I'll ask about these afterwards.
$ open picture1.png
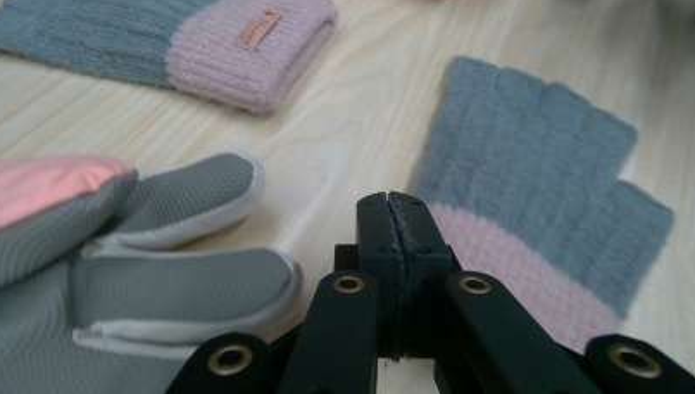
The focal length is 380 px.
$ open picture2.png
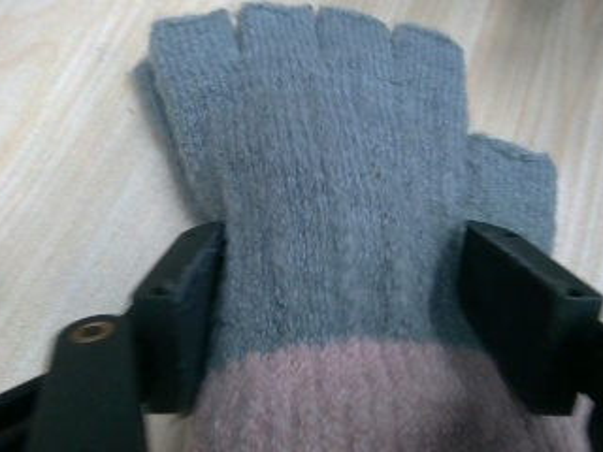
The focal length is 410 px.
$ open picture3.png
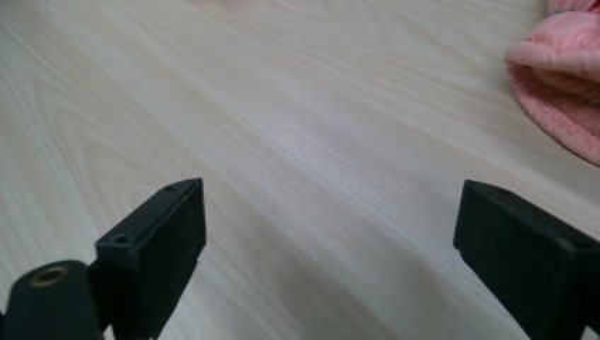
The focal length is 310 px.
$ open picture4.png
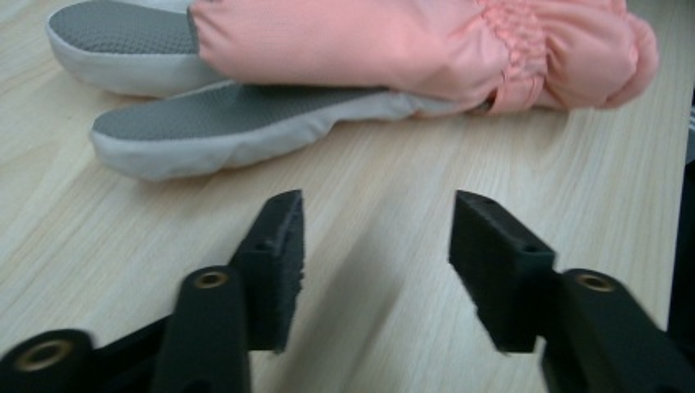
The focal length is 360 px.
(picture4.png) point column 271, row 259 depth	69 mm.
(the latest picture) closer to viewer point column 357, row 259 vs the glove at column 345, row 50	The glove at column 345, row 50.
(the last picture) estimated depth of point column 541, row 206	151 mm.
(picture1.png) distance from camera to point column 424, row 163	167 mm.
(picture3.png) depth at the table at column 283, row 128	162 mm.
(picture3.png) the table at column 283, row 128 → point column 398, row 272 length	89 mm.
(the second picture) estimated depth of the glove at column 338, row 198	86 mm.
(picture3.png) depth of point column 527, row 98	144 mm.
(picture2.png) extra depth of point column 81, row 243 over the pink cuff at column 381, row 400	36 mm.
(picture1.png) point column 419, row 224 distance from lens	88 mm.
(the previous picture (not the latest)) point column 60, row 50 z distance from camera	228 mm.
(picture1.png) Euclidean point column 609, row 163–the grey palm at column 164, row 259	190 mm.
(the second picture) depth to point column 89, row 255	109 mm.
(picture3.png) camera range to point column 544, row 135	140 mm.
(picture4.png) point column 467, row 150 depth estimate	155 mm.
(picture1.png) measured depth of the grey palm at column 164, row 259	115 mm.
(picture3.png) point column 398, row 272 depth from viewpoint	119 mm.
